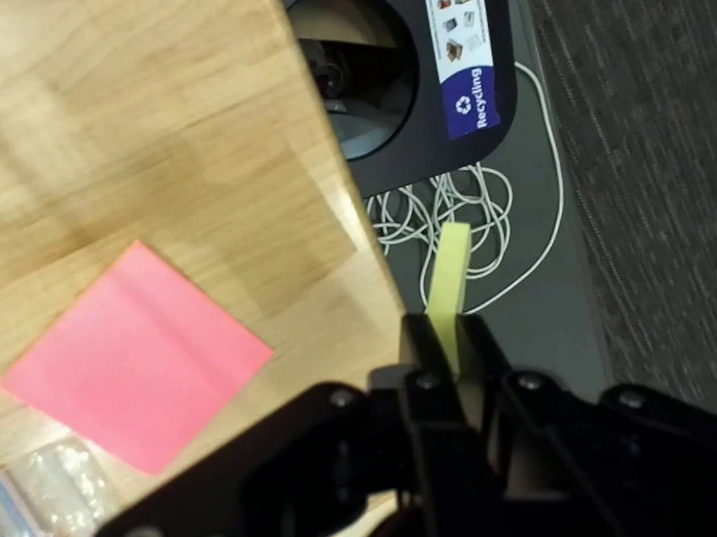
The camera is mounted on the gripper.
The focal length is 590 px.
(1) Which way should a virtual pan shift the view, left or right, so that the pink paper square at pixel x=136, y=359 drifts toward the edge?
Solution: right
(2) If you stood where the camera is, facing the same way, which way, right or left, would you turn your head to look straight at the pink paper square at pixel x=136, y=359?
Solution: left
